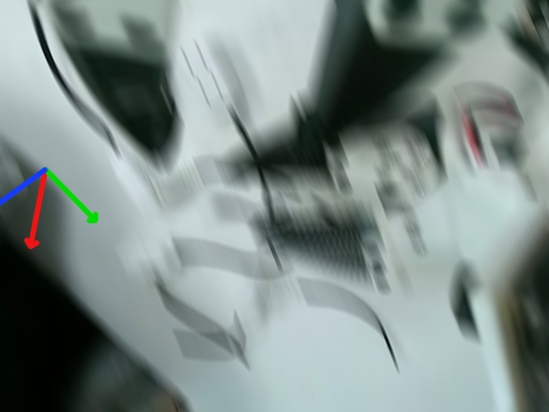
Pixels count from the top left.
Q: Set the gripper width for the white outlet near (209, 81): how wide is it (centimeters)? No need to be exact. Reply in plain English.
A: Around 3 cm across.
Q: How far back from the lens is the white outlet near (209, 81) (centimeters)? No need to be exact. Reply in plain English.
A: About 29 cm from the camera.
